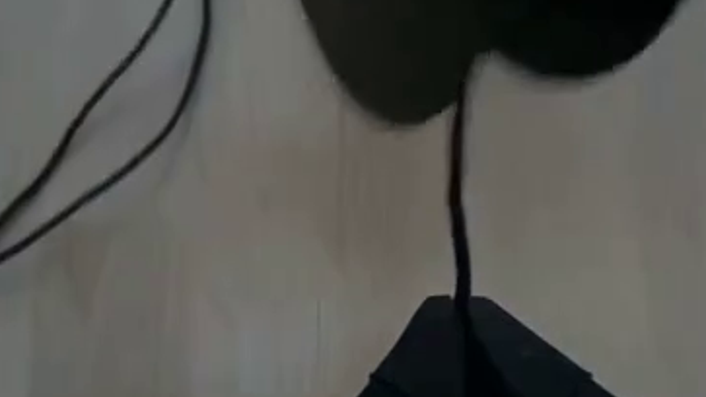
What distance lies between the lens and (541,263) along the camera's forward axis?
0.594ft

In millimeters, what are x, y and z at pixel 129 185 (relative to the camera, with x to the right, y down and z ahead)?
(-64, -4, 189)

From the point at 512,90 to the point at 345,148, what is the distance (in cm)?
5.5

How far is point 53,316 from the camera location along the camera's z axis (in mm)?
179

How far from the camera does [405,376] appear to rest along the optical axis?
0.07 meters

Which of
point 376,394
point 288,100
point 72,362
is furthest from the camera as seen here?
point 288,100

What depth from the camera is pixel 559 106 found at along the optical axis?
195 millimetres

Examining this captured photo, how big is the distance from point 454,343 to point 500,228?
104 mm

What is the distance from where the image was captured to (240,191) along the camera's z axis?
0.617 ft

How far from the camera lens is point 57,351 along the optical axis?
0.577 feet

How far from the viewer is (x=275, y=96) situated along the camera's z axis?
7.73 inches

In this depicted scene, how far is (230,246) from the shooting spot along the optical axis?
7.23 inches

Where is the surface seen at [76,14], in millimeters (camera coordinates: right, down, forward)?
(-85, -57, 205)

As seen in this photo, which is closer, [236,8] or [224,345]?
[224,345]

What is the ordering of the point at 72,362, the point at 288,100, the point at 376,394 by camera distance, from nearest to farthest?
1. the point at 376,394
2. the point at 72,362
3. the point at 288,100

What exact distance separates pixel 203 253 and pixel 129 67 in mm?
63

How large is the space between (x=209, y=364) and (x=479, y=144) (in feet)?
0.33

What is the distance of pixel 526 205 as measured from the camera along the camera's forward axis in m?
0.19

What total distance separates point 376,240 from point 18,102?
114 millimetres

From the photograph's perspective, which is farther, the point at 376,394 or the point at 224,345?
the point at 224,345

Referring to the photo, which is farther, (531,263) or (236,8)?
(236,8)

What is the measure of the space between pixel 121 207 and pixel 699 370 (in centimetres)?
17.1

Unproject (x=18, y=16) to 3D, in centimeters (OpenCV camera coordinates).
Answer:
(-10.3, -5.6, 20.4)
